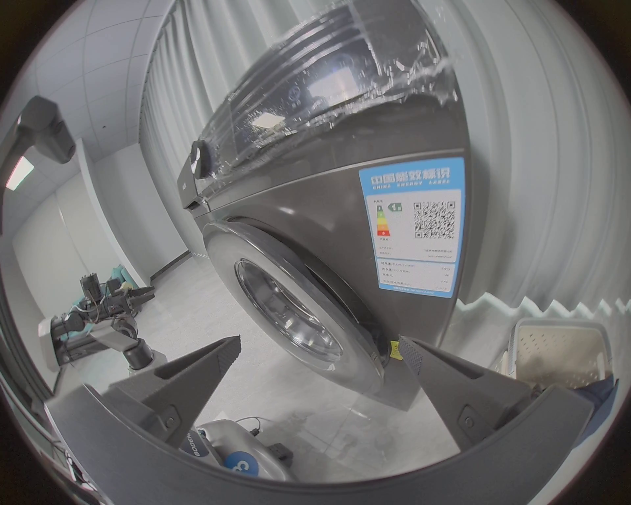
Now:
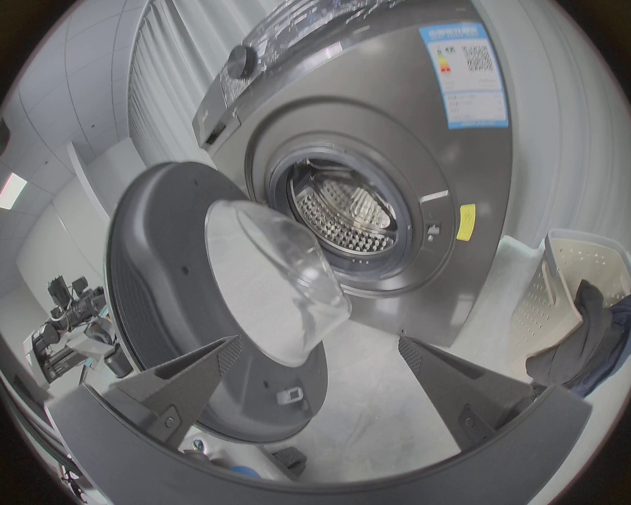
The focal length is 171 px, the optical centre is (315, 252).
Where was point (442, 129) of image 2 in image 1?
[372, 286]
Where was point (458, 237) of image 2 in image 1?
[392, 356]
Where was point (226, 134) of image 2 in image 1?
[200, 212]
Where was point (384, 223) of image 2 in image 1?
hidden
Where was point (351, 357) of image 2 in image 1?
[314, 407]
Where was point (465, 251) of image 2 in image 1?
[399, 366]
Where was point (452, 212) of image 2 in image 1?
[384, 342]
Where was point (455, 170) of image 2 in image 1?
[385, 319]
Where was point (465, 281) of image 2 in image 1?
[404, 381]
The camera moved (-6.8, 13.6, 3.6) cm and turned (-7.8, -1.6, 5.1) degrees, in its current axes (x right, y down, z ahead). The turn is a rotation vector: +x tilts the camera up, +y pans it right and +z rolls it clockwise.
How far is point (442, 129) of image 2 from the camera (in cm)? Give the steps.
In image 1: (372, 286)
Lens distortion: too large to triangulate
Depth by eye ≈ 12.8 cm
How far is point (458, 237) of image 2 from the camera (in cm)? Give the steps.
In image 1: (392, 356)
Lens distortion: too large to triangulate
Depth by eye ≈ 19.6 cm
